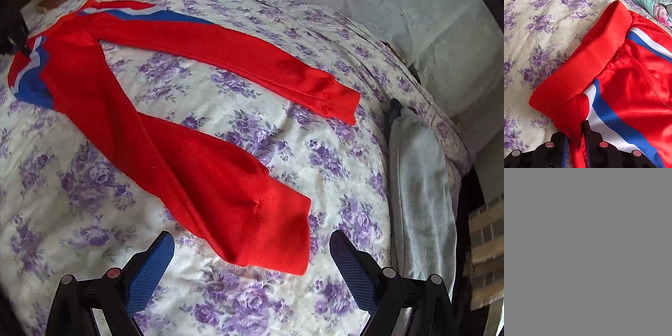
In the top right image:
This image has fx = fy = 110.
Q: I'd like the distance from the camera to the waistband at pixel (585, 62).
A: 12.6cm
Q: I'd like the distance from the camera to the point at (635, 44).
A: 14.9cm
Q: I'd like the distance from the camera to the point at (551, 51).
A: 13.5cm
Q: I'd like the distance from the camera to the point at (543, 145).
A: 6.5cm
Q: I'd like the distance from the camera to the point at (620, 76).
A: 13.6cm
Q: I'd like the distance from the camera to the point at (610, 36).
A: 14.0cm
